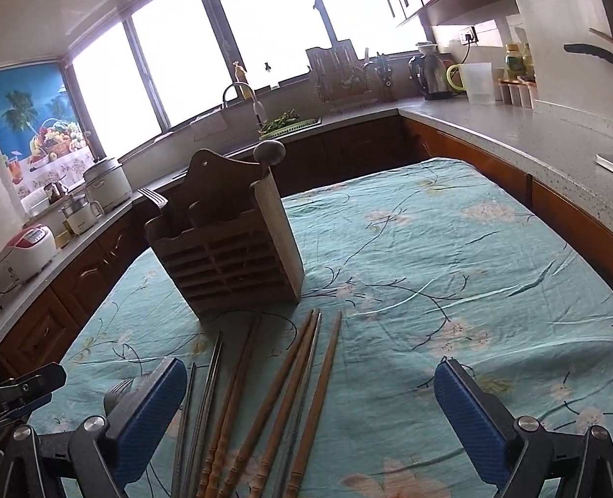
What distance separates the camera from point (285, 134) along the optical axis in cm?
130.7

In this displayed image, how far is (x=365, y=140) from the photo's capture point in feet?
4.11

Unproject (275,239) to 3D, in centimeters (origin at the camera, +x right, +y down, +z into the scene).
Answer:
(-3.1, -1.0, 30.1)

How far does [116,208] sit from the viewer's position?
1483mm

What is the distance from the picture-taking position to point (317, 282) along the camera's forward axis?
0.35 metres

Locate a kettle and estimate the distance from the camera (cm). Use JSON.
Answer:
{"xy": [432, 73], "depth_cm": 113.7}

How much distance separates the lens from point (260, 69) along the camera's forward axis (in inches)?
67.41

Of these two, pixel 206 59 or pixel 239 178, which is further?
pixel 206 59

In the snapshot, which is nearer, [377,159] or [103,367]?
[103,367]

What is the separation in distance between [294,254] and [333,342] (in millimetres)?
125

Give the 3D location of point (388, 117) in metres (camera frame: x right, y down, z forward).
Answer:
(0.350, -0.577, 1.189)

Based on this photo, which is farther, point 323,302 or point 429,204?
point 429,204

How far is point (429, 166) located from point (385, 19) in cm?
165.2

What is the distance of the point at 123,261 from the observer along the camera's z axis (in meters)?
1.29

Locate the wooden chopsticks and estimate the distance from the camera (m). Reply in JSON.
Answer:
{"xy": [278, 428], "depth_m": 0.196}

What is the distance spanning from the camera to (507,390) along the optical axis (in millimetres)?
160

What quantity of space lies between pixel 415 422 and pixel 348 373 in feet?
0.24

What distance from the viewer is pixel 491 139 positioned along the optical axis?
0.47m

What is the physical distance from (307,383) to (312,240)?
0.809 ft

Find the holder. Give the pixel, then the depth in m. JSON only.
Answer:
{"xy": [229, 241], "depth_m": 0.301}
